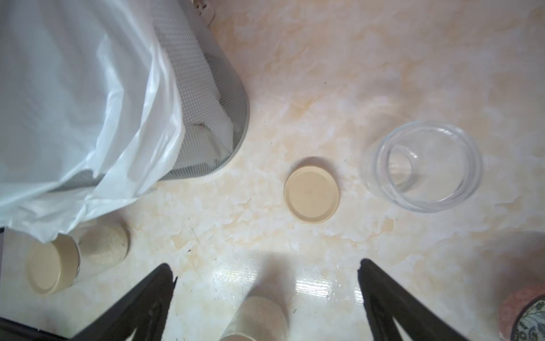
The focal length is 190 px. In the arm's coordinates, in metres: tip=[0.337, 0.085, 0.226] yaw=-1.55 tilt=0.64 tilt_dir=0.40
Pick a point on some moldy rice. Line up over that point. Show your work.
Moldy rice: pixel (103, 245)
Spot straight below the gripper: (302, 217)
Error right in the image ≈ -0.352 m
Error up in the image ≈ -0.058 m
Image right, in the arm's axes = (cos(yaw), sin(yaw)) = (cos(-1.55), sin(-1.55)) = (0.021, -1.000)
Image up, in the arm's axes = (-sin(yaw), cos(yaw)) = (1.000, 0.021)
Move = error right × image right + error up × image up = -0.352 × (0.021, -1.000) + (-0.058) × (1.000, 0.021) = (-0.065, 0.351) m
New position = tip + move = (0.337, 0.085) + (-0.065, 0.351) = (0.272, 0.436) m
Distance to move = √((-0.065)² + 0.351²) = 0.357 m
Lined up before the move (within 0.02 m)? 0.357 ≥ 0.02, so no
